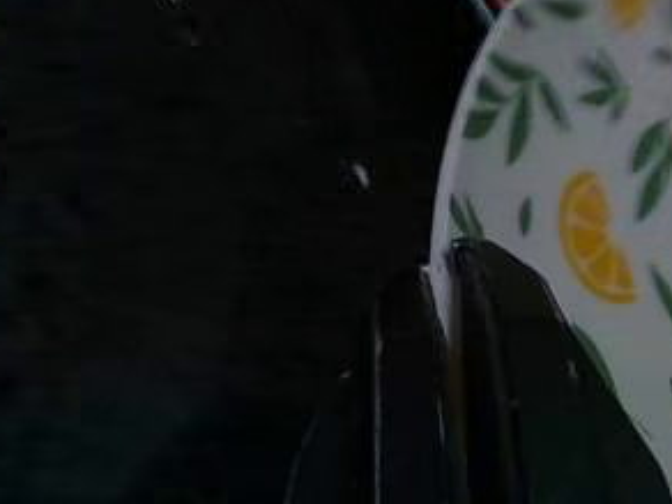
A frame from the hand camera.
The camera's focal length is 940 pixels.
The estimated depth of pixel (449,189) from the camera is 12.8 centimetres.
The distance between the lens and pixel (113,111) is 14.8 centimetres.
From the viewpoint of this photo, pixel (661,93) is 16.2 centimetres away.
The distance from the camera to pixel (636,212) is 15.5 centimetres.
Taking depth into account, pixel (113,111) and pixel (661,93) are 9.4 centimetres apart.
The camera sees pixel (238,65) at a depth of 15.9 centimetres.
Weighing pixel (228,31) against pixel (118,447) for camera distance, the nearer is pixel (118,447).
